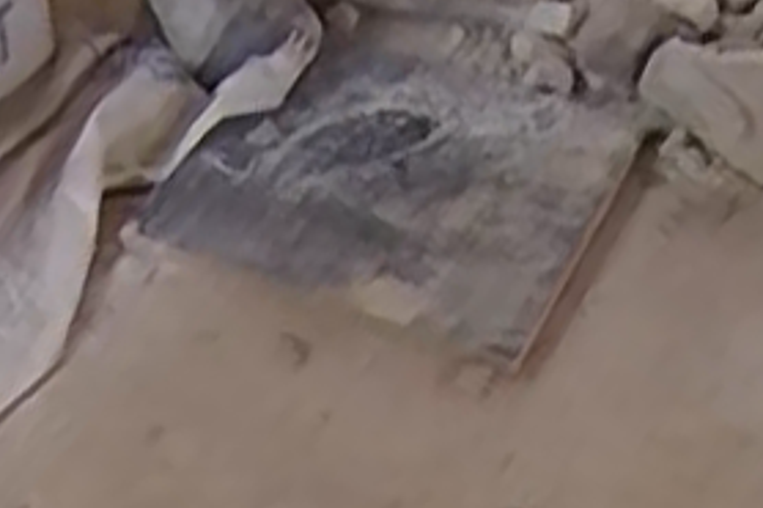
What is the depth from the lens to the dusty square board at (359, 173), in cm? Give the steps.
Opposite edges: (215, 128), (580, 260)
Actual span across the line of sight ≈ 24.5 cm
Span in pixels = √((580 − 215)² + (260 − 128)²) = 388 px
Focal length ≈ 1640 px
Depth = focal length × actual span / span in pixels = 1640 × 24.5 / 388 = 103.6 cm
